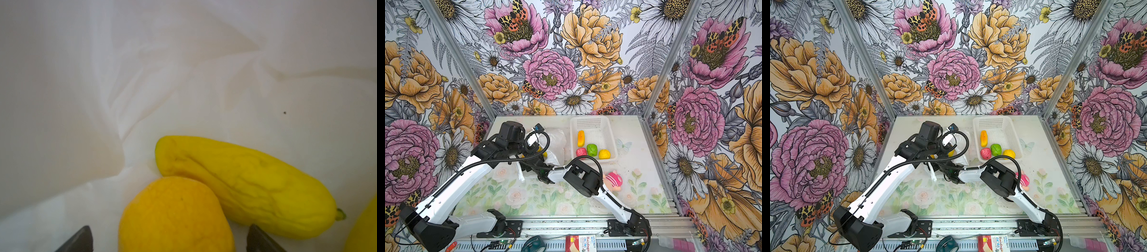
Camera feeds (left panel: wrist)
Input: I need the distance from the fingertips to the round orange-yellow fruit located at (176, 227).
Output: 1.3 centimetres
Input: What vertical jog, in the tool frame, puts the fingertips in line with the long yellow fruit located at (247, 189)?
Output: 1.5 centimetres up
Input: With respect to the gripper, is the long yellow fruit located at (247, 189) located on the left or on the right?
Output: Right
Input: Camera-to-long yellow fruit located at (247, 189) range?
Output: 10.4 centimetres
